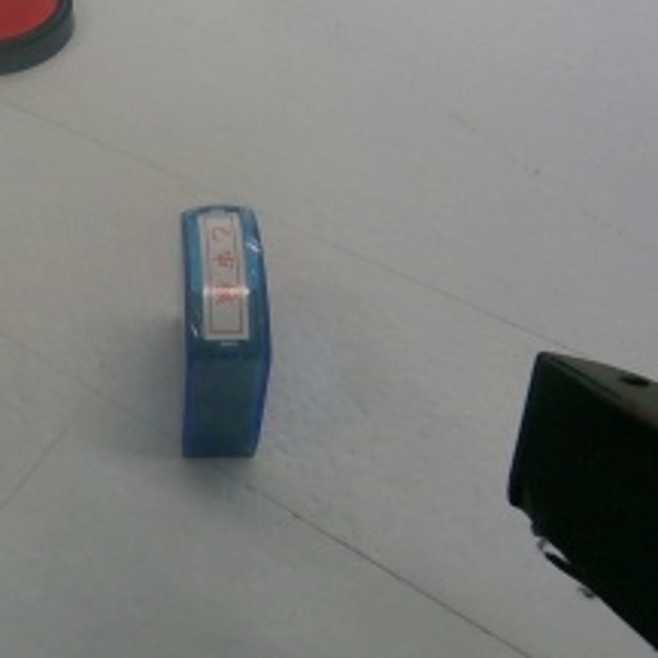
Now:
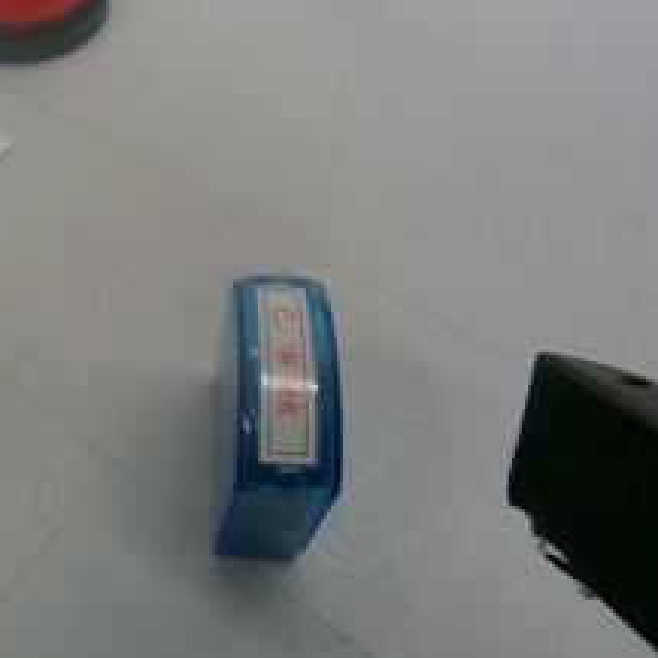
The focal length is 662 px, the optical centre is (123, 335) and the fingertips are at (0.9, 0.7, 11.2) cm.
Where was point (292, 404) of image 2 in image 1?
[228, 295]
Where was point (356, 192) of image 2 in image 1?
[294, 162]
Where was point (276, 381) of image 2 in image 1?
[214, 278]
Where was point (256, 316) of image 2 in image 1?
[198, 236]
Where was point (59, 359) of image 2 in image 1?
[43, 311]
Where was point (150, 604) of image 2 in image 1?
[129, 501]
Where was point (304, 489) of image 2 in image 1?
[242, 360]
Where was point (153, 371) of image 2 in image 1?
[125, 315]
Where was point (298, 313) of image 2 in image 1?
[232, 230]
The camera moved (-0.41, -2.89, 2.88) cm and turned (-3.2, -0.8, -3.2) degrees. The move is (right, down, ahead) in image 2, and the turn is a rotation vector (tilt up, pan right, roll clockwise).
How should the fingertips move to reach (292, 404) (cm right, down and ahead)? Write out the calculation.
In image 1: (228, 295)
Lens distortion: small
Corrected for the turn = (228, 295) rotated by (3.2, 0.8, 3.2) degrees = (241, 264)
Disparity in y = 264 - 404 = -140 px
Pixels from centre = 264 - 335 = -71 px
Depth = (focal length * move down - pixels from centre * move ahead) / disparity = (662 * (-2.89) - (-71) * 2.88) / (-140) = (-1913.18 - (-204.48)) / (-140) = -1708.7 / (-140) = 12.2 cm
Right of the camera = (x - centre x) * depth / focal length = (292 - 123) * 12.2 / 662 = 3.1 cm
Down from the camera = (y - centre y) * depth / focal length = (404 - 335) * 12.2 / 662 = 1.3 cm
Offset = (right, down, depth) - fingertips = (3.1, 1.3, 12.2) - (0.9, 0.7, 11.2) = (2.2, 0.6, 1.0) cm
Is that point where the fingertips would close? maybe
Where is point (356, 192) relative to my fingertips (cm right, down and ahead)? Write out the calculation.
In image 1: (294, 162)
Lens distortion: small
Corrected for the turn = (294, 162) rotated by (3.2, 0.8, 3.2) degrees = (317, 131)
Disparity in y = 131 - 192 = -61 px
Pixels from centre = 131 - 335 = -204 px
Depth = (focal length * move down - pixels from centre * move ahead) / disparity = (662 * (-2.89) - (-204) * 2.88) / (-61) = (-1913.18 - (-587.52)) / (-61) = -1325.66 / (-61) = 21.7 cm
Right of the camera = (x - centre x) * depth / focal length = (356 - 123) * 21.7 / 662 = 7.6 cm
Down from the camera = (y - centre y) * depth / focal length = (192 - 335) * 21.7 / 662 = -4.7 cm
Offset = (right, down, depth) - fingertips = (7.6, -4.7, 21.7) - (0.9, 0.7, 11.2) = (6.7, -5.4, 10.5) cm
Is that point where the fingertips would close? no
